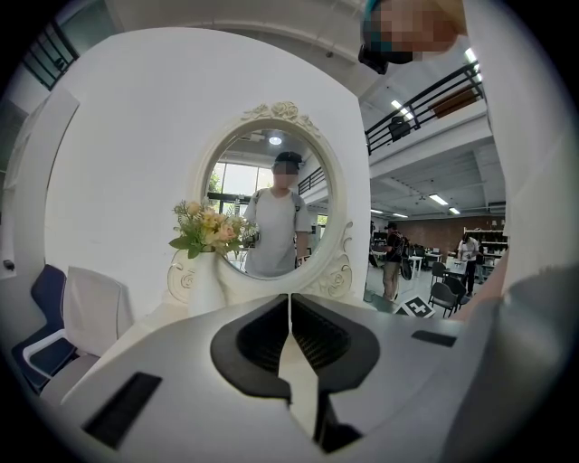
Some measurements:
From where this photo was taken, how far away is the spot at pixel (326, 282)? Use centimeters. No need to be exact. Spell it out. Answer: Forty-eight centimetres
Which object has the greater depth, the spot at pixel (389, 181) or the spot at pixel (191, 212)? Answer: The spot at pixel (389, 181)
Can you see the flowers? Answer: Yes
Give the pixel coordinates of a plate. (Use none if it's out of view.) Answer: none
